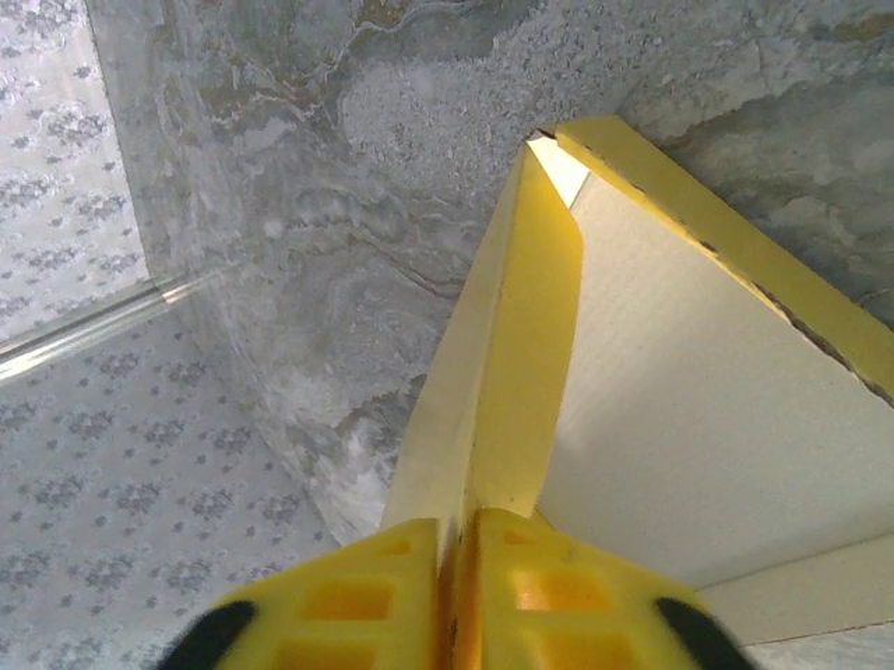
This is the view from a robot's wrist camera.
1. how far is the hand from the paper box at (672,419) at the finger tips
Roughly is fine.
0.12 m in a straight line.
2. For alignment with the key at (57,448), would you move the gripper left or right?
I can't spot any key.
